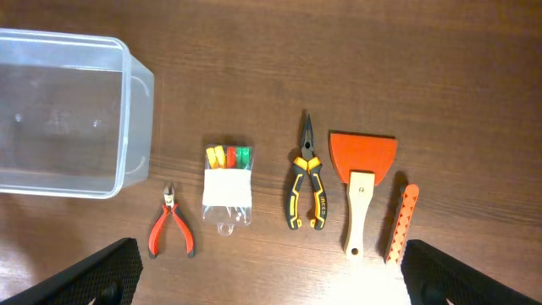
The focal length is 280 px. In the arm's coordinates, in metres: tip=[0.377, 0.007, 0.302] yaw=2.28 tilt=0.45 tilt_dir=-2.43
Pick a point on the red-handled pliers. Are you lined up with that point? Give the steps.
Red-handled pliers: at (170, 207)
Going straight down, the gripper lands at: (269, 179)
Gap right in the image ≈ -0.144 m
Gap up in the image ≈ -0.041 m
Image right, in the arm's axes = (cos(yaw), sin(yaw)) = (cos(2.28), sin(2.28)) = (-0.651, 0.759)
Image up, in the arm's axes = (-sin(yaw), cos(yaw)) = (-0.759, -0.651)
Move = gap right × image right + gap up × image up = -0.144 × (-0.651, 0.759) + (-0.041) × (-0.759, -0.651) = (0.125, -0.083) m
Goal = tip + move = (0.377, 0.007) + (0.125, -0.083) = (0.502, -0.076) m
Distance to move = √(0.125² + (-0.083)²) = 0.150 m
Lined up (within 0.02 m)? 0.150 ≥ 0.02, so no
